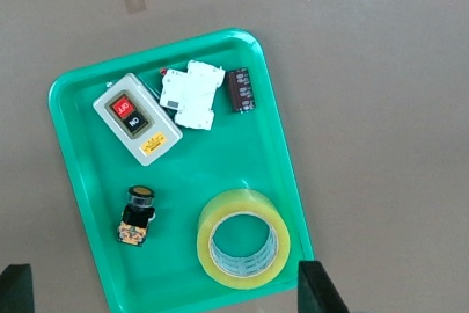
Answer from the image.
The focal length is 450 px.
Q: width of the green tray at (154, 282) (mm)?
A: 261
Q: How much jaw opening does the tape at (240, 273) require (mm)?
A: 108
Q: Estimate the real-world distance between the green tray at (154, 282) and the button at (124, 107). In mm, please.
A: 243
